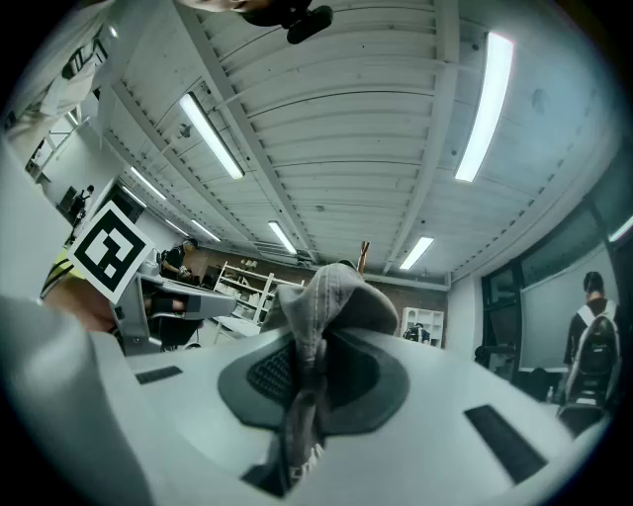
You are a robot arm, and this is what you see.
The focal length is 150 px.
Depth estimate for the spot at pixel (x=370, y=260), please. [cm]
282.8cm.
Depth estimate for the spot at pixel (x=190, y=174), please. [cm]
208.7cm.
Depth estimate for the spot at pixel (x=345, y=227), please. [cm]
227.4cm.
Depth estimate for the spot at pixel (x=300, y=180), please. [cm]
177.4cm.
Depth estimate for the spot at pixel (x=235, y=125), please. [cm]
111.6cm.
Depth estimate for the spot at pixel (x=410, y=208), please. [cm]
154.4cm.
